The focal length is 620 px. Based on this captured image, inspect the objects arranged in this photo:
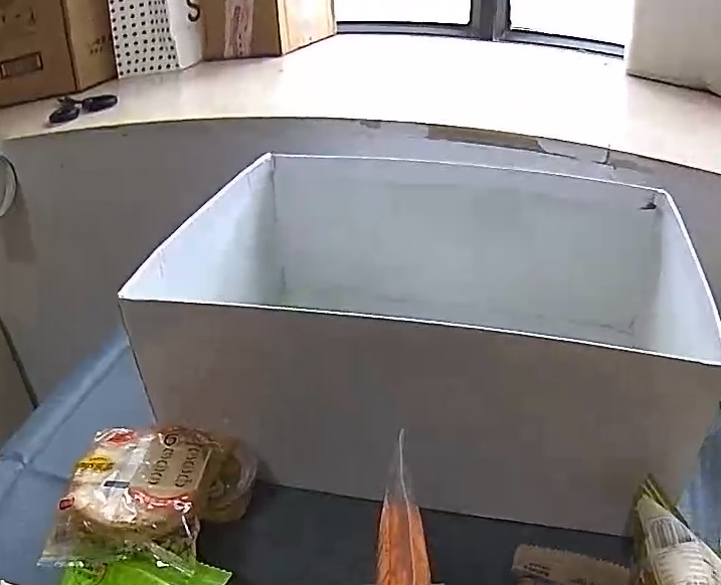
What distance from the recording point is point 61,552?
246 mm

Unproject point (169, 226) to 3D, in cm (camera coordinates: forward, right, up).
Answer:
(62.1, -19.6, 7.4)

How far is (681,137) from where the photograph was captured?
1.629 feet

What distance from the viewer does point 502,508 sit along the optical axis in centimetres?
30.3

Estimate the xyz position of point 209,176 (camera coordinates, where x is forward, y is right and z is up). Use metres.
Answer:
(0.576, -0.142, 0.115)

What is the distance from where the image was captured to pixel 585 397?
0.829 feet

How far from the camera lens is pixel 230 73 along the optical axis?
29.36 inches

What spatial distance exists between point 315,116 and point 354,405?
1.022 feet

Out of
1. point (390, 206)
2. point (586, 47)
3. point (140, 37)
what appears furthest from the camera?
point (586, 47)

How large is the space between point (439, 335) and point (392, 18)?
0.91 metres

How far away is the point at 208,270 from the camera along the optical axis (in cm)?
38.7

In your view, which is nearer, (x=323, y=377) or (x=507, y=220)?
(x=323, y=377)

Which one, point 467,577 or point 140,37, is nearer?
point 467,577

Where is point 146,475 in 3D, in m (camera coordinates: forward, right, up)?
(0.275, -0.104, -0.084)

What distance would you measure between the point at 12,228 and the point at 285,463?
1.910 ft

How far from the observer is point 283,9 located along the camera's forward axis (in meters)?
0.80

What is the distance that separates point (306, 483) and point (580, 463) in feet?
0.49

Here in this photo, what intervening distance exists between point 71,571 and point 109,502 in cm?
3.9

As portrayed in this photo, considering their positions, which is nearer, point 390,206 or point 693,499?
point 693,499

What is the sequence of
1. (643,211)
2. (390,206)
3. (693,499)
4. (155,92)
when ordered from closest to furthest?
(693,499)
(643,211)
(390,206)
(155,92)

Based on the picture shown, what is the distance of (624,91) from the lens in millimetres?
644

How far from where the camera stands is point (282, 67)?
740 millimetres

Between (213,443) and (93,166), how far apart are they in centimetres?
42.8
